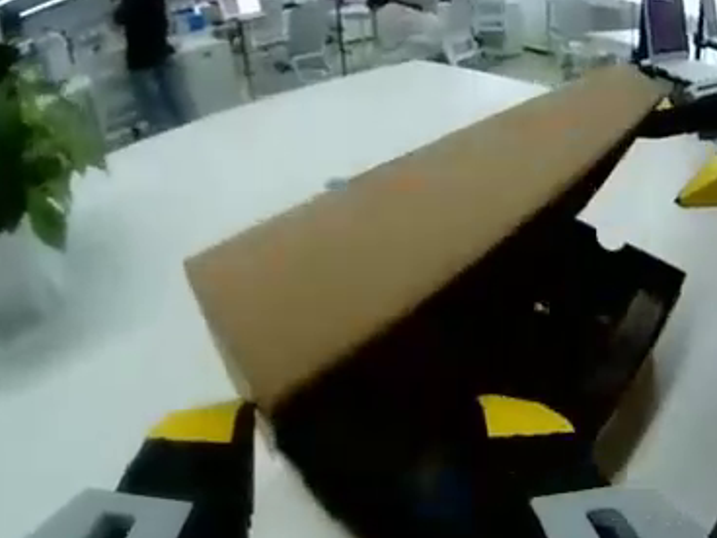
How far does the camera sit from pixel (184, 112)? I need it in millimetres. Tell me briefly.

The camera is 2572 mm from pixel (184, 112).

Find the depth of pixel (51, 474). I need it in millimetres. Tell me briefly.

Looks like 255 mm.

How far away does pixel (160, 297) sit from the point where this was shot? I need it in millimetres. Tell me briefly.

I'd say 436 mm.

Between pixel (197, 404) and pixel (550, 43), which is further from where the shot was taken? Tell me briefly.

It would be pixel (550, 43).

